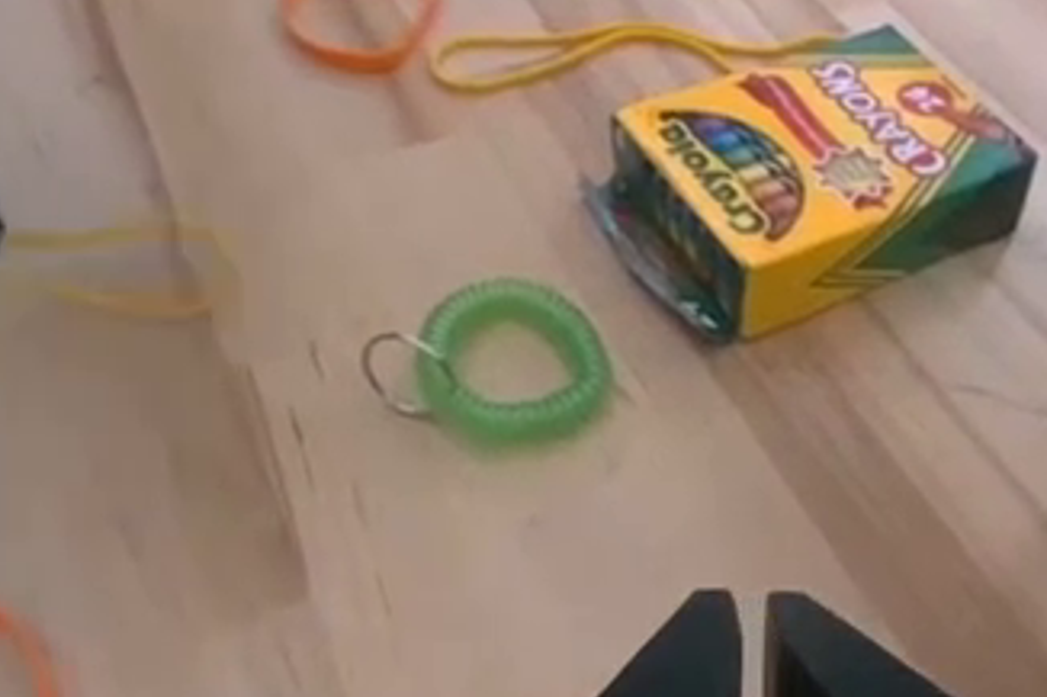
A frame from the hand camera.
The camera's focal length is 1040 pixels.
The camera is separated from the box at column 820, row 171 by 28 centimeters.
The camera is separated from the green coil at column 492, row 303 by 28 centimeters.
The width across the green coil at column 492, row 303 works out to 5 centimeters.
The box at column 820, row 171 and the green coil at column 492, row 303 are 9 centimeters apart.
